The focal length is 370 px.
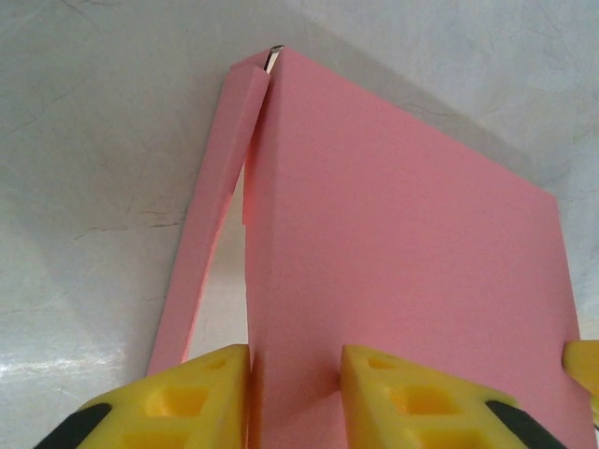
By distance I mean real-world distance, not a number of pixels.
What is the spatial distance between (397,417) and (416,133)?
0.099 metres

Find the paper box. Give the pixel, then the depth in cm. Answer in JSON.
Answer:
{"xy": [402, 235], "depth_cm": 11.7}

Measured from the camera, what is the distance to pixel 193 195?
0.122m

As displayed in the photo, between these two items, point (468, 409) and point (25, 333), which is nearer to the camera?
point (468, 409)

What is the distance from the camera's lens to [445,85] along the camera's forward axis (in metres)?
0.177

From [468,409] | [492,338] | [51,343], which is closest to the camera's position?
[468,409]

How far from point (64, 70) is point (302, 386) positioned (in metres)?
0.103

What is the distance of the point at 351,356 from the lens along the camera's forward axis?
8.2cm

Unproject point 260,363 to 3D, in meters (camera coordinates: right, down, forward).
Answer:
(-0.008, 0.031, 0.082)

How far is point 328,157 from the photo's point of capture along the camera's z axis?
10.3 cm

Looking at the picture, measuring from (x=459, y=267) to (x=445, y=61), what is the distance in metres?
0.101

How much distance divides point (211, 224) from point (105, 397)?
0.052 meters

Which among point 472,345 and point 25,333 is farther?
point 472,345

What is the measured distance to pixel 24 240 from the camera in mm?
105

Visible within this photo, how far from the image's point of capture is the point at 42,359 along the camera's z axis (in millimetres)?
116

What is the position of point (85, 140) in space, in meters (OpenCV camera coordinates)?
(-0.061, -0.025, 0.106)

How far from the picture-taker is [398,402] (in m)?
0.070

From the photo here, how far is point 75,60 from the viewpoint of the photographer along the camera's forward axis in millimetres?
99
